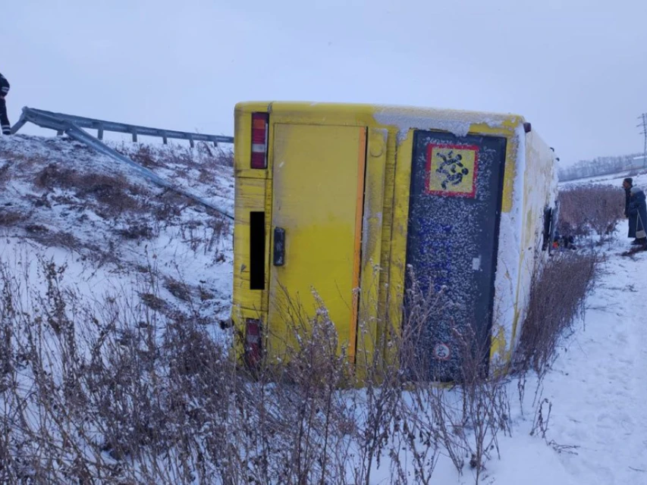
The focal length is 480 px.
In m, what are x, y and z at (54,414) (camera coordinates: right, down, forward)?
(-1.59, 1.02, 2.81)

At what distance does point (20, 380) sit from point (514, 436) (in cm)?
314

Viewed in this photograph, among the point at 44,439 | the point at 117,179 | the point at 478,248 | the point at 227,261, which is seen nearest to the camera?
the point at 44,439

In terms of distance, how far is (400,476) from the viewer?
216 centimetres

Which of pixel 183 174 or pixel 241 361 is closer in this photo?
pixel 241 361

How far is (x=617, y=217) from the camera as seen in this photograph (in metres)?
14.1

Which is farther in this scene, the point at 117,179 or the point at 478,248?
the point at 117,179

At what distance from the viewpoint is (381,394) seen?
2271 millimetres

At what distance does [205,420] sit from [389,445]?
1.10 meters

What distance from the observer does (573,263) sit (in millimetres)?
6270

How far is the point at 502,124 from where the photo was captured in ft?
10.5

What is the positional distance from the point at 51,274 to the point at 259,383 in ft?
5.92

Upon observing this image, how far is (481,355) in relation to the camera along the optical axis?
3041 millimetres

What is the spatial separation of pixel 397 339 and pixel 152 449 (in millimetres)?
1354

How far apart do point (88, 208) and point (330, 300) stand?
5.64 metres

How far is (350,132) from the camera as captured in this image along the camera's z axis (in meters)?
3.13

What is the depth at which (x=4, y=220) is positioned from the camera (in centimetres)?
597

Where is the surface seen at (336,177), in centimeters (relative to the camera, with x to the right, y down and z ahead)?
(8, -43, 316)

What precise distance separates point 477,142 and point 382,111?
2.22ft

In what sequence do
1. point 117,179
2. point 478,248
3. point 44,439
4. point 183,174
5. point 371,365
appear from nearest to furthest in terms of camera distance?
point 44,439, point 371,365, point 478,248, point 117,179, point 183,174

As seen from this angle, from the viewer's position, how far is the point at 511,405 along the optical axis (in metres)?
3.31

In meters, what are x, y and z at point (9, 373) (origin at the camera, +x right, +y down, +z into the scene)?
(-1.95, 0.81, 2.94)

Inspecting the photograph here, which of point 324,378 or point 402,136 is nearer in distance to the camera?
point 324,378
